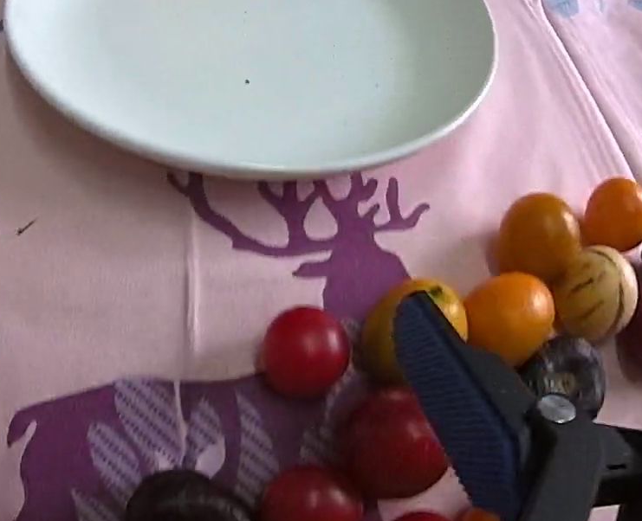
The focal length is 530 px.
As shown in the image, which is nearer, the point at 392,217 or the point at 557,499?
the point at 557,499

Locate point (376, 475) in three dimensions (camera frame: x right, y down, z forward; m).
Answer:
(0.020, 0.067, 0.158)

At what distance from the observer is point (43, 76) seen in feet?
0.603

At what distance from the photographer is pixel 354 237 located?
219 mm

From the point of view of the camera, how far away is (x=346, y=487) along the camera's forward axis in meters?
0.156

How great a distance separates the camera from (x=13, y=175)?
19.5 centimetres

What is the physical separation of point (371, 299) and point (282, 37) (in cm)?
14.4

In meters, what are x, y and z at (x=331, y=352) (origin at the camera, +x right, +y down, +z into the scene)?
(0.004, 0.030, 0.173)

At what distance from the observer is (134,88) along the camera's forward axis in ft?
0.734

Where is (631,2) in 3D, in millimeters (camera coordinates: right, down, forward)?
(278, -191, 359)

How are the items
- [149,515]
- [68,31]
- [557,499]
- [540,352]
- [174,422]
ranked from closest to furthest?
[557,499] → [149,515] → [174,422] → [540,352] → [68,31]

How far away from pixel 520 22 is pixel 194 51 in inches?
8.85

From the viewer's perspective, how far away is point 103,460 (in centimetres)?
16.2

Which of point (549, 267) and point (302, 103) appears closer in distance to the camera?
point (549, 267)

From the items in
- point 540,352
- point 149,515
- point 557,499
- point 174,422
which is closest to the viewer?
point 557,499

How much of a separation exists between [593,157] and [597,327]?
0.117 m

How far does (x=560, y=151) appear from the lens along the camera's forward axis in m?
0.271

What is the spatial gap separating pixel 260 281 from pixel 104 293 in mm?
58

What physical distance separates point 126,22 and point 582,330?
0.265 meters

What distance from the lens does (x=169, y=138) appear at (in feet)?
0.691

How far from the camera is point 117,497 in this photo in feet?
0.516

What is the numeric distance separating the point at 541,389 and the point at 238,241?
5.17 inches

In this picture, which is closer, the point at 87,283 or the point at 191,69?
the point at 87,283
